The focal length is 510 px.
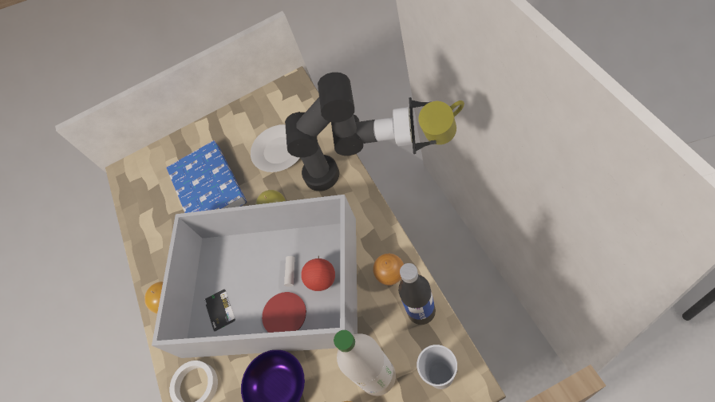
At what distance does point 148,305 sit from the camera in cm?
114.0

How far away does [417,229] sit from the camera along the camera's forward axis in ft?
6.896

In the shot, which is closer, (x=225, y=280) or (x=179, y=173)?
(x=225, y=280)

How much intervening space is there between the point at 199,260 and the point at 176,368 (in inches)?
9.96

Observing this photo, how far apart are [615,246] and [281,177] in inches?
30.86

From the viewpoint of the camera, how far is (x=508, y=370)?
69.71 inches

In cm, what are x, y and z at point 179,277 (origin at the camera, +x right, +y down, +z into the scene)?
(-40.0, 17.1, 113.5)

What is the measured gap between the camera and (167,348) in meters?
1.041

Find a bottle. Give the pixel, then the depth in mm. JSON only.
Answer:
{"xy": [364, 362], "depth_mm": 821}

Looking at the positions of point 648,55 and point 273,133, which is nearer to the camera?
point 273,133

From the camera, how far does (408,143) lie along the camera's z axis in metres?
1.157

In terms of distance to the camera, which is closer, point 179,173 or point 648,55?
point 179,173

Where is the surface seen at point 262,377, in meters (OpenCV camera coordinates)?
(-0.200, 0.370, 1.060)

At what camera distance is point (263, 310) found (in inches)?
44.50

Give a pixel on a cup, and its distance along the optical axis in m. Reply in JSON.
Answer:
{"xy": [437, 366], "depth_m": 1.001}

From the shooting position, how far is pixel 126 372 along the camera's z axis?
2.061 m

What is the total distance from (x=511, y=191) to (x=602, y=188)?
1.488 feet

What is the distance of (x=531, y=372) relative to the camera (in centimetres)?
175.2

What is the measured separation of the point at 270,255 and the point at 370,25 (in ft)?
6.250
